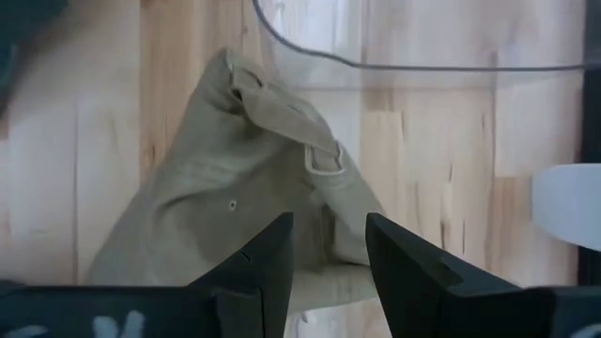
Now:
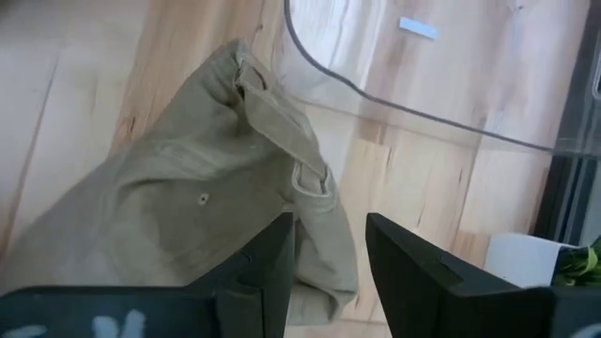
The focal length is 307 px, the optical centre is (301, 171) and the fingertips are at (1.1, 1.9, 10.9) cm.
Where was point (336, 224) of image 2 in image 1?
[360, 198]
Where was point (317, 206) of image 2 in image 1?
[335, 183]
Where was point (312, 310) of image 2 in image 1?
[358, 286]
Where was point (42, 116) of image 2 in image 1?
[77, 165]
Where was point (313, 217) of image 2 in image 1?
[334, 196]
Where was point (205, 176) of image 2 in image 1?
[227, 183]
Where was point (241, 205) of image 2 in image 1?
[269, 202]
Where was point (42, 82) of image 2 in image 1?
[70, 134]
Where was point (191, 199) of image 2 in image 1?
[220, 207]
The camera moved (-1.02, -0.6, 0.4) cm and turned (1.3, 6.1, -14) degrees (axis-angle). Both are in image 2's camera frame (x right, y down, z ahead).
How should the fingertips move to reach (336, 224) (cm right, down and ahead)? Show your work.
Same point in image 1: (360, 198)
Lens distortion: small
Without the rotation = (360, 198) rotated by (-1.3, -6.1, 14) degrees = (318, 214)
Disparity in x = 318 - 336 = -18 px
Pixels from centre = 318 - 301 = 17 px
Depth = (focal length * move right - pixels from centre * move ahead) / disparity = (307 * (-1.02) - 17 * 0.4) / (-18) = (-313.14 - 6.8) / (-18) = -319.94 / (-18) = 17.8 cm
Right of the camera = (x - centre x) * depth / focal length = (336 - 301) * 17.8 / 307 = 2.0 cm
Down from the camera = (y - centre y) * depth / focal length = (224 - 171) * 17.8 / 307 = 3.1 cm
Offset = (right, down, depth) - fingertips = (2.0, 3.1, 17.8) - (1.1, 1.9, 10.9) = (0.9, 1.2, 6.9) cm
Is that point where the fingertips would close? no
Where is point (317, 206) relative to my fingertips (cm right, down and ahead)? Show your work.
Same point in image 1: (335, 183)
Lens distortion: small
Without the rotation = (335, 183) rotated by (-1.3, -6.1, 14) degrees = (298, 194)
Disparity in x = 298 - 317 = -19 px
Pixels from centre = 298 - 301 = -3 px
Depth = (focal length * move right - pixels from centre * move ahead) / disparity = (307 * (-1.02) - (-3) * 0.4) / (-19) = (-313.14 - (-1.2)) / (-19) = -311.94 / (-19) = 16.4 cm
Right of the camera = (x - centre x) * depth / focal length = (317 - 301) * 16.4 / 307 = 0.9 cm
Down from the camera = (y - centre y) * depth / focal length = (206 - 171) * 16.4 / 307 = 1.9 cm
Offset = (right, down, depth) - fingertips = (0.9, 1.9, 16.4) - (1.1, 1.9, 10.9) = (-0.2, 0.0, 5.5) cm
Is that point where the fingertips would close? no
